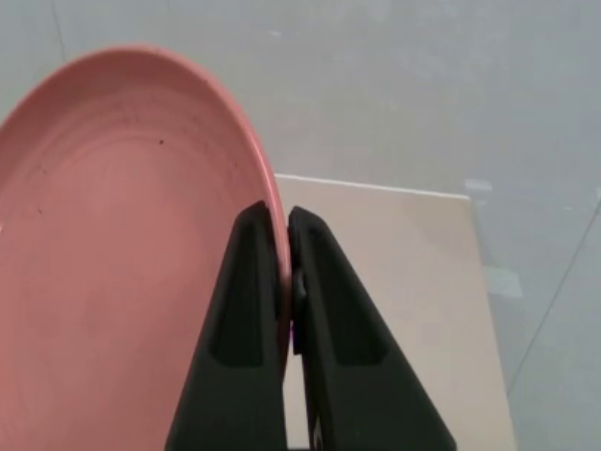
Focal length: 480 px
Report the depth value at pixel (121, 229). Measure in centimetres. No need to be exact. Spell it out. Sixteen centimetres
Report the depth value at pixel (6, 333). Measure in centimetres. No need to be exact. Spell it out. Seventeen centimetres
Report the depth value at pixel (205, 230). Measure in centimetres. No need to be exact. Spell it out. Fourteen centimetres
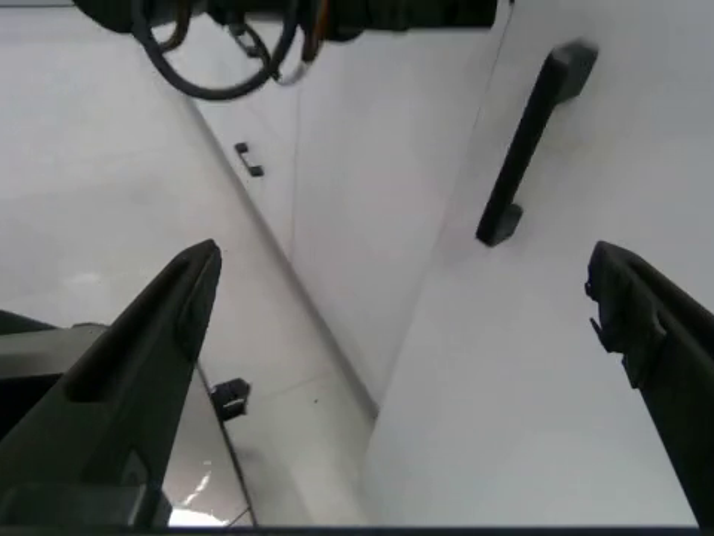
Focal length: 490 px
Report the depth value at pixel (55, 112). Measure in centimetres. No need to be exact. Spell it out. One hundred thirty centimetres
Report the depth value at pixel (388, 474). Measure in centimetres. No need to be exact. Spell it out. Seventy-five centimetres
Report the depth value at pixel (493, 445). Measure in centimetres. No need to be exact. Spell it out. Forty-six centimetres
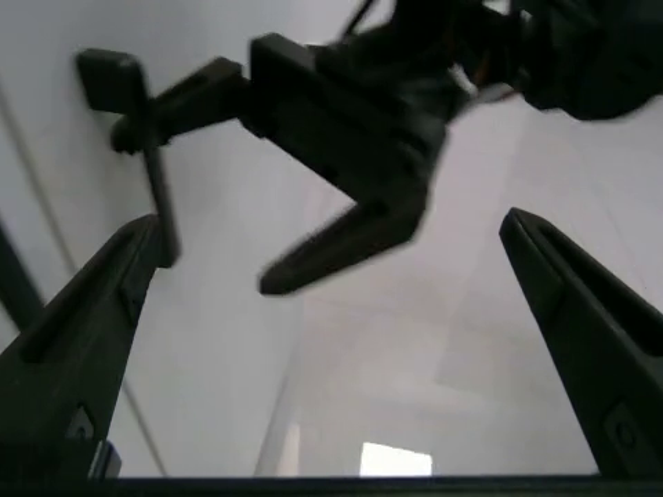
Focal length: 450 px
Report the depth value at pixel (431, 127). Measure in centimetres. No need to be exact. Spell it out. Nineteen centimetres
Report the depth value at pixel (475, 398). Measure in centimetres. No need to be exact. Spell it out. Eighty-one centimetres
Report the depth value at pixel (375, 198). Measure in centimetres. No need to be exact. Spell it out. Nineteen centimetres
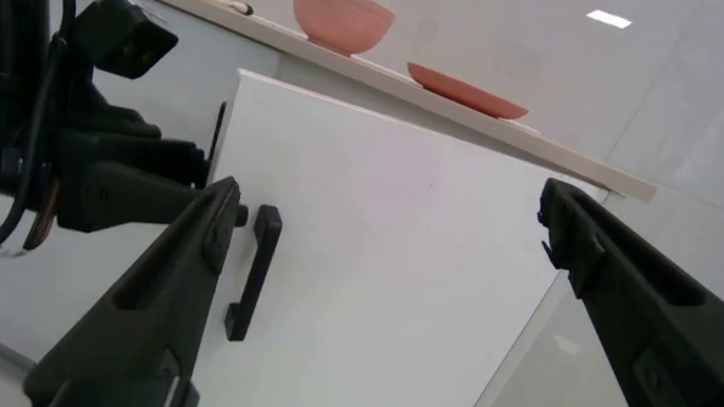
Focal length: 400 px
Report the depth value at pixel (7, 341). Measure in centimetres. No need to be exact. Spell it out. Seventy-two centimetres
Report the depth value at pixel (81, 55). Measure in centimetres. No need to be exact. Spell it out. Twenty-one centimetres
Report the depth value at pixel (473, 59). Measure in centimetres. No need to be exact. Spell it out. Ninety-five centimetres
